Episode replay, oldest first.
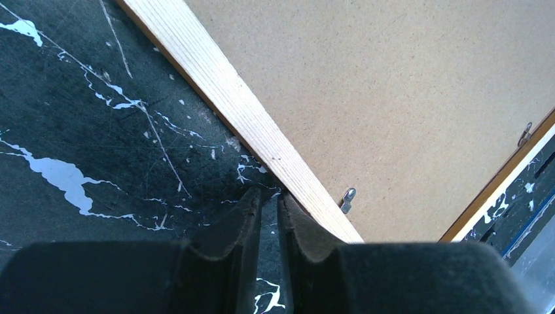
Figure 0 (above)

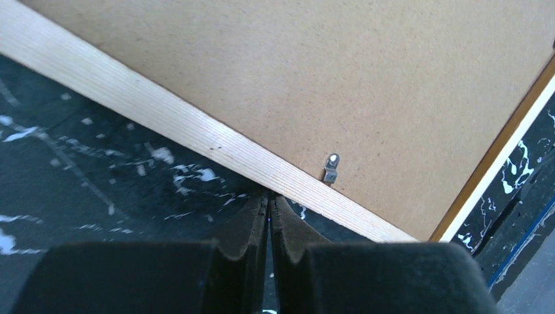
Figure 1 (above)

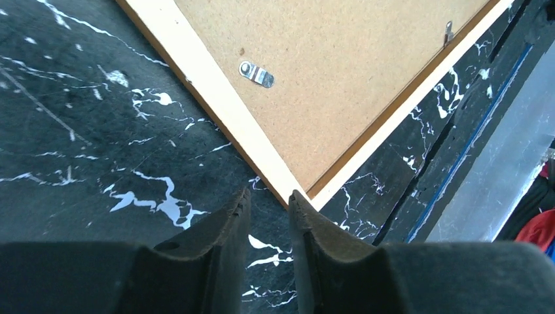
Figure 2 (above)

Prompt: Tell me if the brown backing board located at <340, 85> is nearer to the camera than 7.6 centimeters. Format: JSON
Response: {"estimate": false}

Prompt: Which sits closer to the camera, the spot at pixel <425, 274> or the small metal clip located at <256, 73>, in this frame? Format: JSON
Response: {"estimate": "spot at pixel <425, 274>"}

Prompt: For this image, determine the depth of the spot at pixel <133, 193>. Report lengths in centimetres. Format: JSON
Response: {"estimate_cm": 14.8}

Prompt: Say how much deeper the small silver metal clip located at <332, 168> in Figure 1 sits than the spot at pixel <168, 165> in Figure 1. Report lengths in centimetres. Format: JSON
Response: {"estimate_cm": 3.3}

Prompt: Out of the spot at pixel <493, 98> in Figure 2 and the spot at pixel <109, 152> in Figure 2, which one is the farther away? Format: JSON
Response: {"estimate": "spot at pixel <493, 98> in Figure 2"}

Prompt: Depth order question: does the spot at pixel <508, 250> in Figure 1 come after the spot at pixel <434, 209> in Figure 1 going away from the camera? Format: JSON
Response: {"estimate": true}

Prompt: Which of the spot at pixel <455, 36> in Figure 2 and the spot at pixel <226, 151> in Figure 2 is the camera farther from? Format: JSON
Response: {"estimate": "spot at pixel <455, 36> in Figure 2"}

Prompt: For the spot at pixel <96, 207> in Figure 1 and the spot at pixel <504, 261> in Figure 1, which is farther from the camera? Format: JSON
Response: {"estimate": "spot at pixel <504, 261> in Figure 1"}

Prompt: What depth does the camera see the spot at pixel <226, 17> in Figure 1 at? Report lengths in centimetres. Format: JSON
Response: {"estimate_cm": 10.9}

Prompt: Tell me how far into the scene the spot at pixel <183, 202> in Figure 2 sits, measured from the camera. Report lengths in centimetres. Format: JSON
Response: {"estimate_cm": 16.7}

